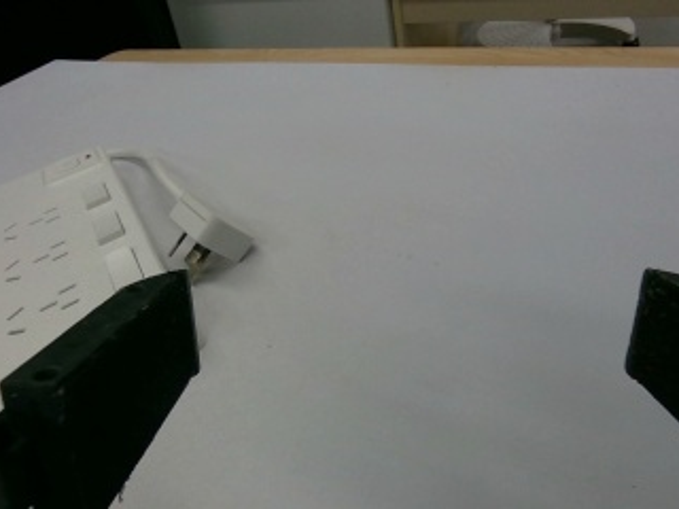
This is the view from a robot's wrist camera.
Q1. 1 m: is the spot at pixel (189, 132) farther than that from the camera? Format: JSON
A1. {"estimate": false}

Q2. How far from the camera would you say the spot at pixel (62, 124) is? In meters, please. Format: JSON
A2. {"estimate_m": 0.470}

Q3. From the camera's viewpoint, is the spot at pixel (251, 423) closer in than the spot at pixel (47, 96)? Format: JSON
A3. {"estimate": true}

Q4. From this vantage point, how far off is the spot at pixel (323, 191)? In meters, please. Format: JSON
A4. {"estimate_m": 0.289}

